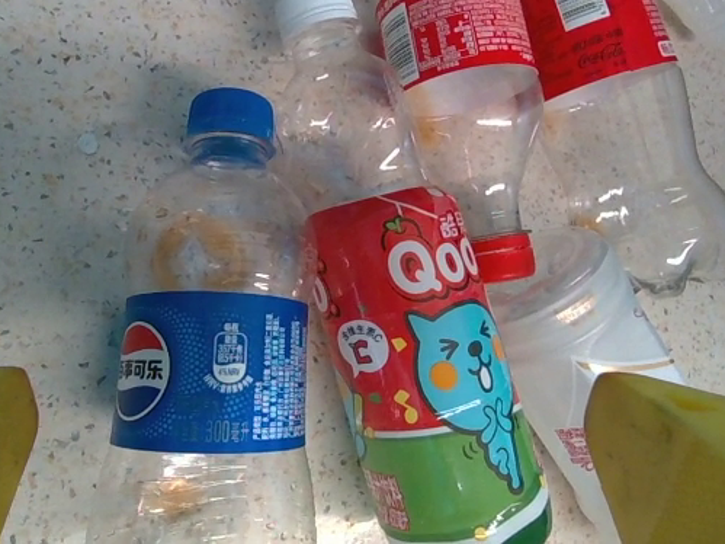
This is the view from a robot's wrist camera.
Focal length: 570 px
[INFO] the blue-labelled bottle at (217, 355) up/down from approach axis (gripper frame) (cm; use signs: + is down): 3
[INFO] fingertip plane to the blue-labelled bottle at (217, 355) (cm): 5
